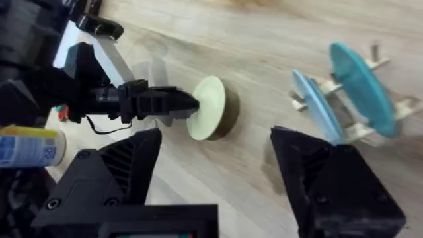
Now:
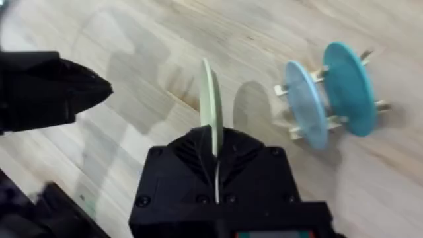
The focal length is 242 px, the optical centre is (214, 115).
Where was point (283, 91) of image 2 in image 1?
[301, 105]
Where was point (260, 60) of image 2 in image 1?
[277, 79]
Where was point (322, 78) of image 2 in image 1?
[339, 84]
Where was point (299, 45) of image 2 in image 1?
[313, 58]
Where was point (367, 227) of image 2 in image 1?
out of view
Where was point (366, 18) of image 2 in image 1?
[378, 16]
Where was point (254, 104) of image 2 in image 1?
[277, 123]
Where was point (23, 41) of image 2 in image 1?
hidden
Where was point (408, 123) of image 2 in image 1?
out of view
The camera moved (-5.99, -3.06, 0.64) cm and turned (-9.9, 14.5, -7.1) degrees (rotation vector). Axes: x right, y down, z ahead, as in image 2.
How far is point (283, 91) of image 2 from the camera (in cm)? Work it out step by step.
Same point in image 1: (301, 105)
Lens distortion: small
Corrected for the turn = (301, 105) rotated by (9.9, -14.5, 7.1) degrees = (240, 71)
Shift in x = 240 - 283 = -43 px
Pixels from centre = 240 - 214 = 26 px
Depth = (focal length * move right - pixels from centre * move ahead) / shift = (242 * (-5.99) - 26 * 0.64) / (-43) = (-1449.58 - 16.64) / (-43) = -1466.22 / (-43) = 34.1 cm
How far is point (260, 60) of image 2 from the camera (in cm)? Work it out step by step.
Same point in image 1: (277, 79)
Lens distortion: small
Corrected for the turn = (277, 79) rotated by (9.9, -14.5, 7.1) degrees = (222, 41)
Shift in x = 222 - 260 = -38 px
Pixels from centre = 222 - 214 = 8 px
Depth = (focal length * move right - pixels from centre * move ahead) / shift = (242 * (-5.99) - 8 * 0.64) / (-38) = (-1449.58 - 5.12) / (-38) = -1454.7 / (-38) = 38.3 cm
